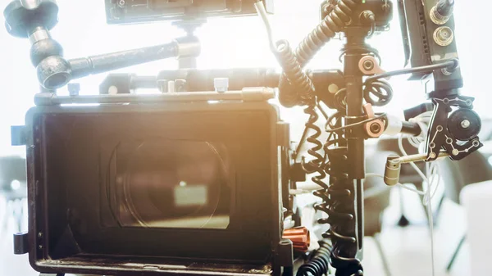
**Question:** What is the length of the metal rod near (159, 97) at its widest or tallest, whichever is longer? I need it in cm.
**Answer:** 18.2 centimetres

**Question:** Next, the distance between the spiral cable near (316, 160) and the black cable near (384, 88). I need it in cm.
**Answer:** 8.5 centimetres

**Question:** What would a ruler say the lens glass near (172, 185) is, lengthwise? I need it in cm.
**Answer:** 10.4 centimetres

